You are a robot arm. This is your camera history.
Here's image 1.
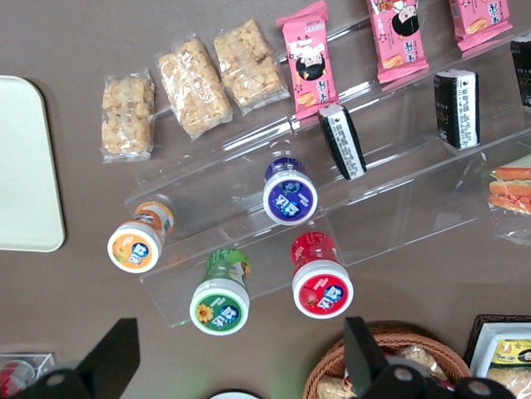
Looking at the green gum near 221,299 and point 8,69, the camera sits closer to the green gum near 221,299.
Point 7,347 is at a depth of 64.4 centimeters.
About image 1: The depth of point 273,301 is 59.7 centimeters.
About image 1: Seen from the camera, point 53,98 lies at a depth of 49.0 centimeters.
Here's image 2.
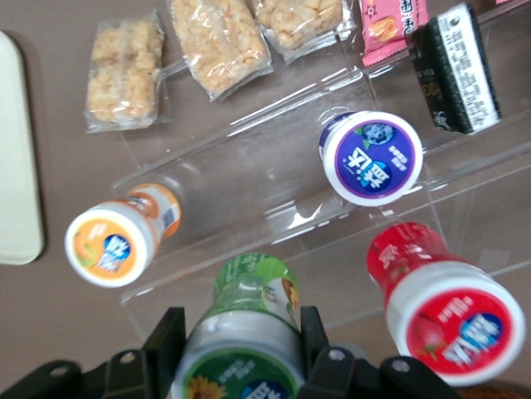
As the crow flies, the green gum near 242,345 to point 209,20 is 29.0 centimeters.
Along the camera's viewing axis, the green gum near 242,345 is 13.1 centimeters out.
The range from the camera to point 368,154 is 19.9 centimeters.
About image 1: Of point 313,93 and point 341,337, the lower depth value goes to point 313,93.
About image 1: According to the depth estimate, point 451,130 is 37.6 centimeters from the camera.
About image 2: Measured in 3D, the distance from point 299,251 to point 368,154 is 21.5 centimeters.
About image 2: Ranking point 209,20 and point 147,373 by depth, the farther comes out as point 209,20.
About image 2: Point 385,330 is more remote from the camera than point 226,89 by 9.1 centimeters.
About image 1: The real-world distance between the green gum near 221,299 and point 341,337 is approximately 37.9 centimeters.
